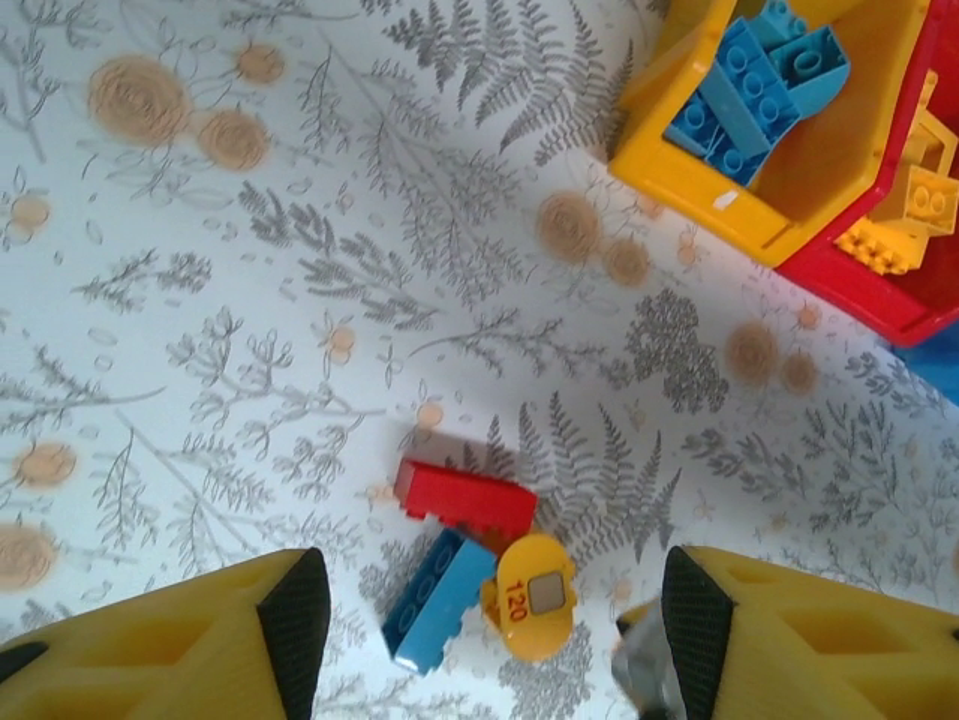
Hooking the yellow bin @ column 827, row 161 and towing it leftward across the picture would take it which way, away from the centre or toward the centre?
toward the centre
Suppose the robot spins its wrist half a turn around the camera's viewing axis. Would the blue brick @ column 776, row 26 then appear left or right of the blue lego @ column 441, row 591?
left
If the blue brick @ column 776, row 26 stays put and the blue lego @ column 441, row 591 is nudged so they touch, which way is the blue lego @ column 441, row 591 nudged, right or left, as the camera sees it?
right
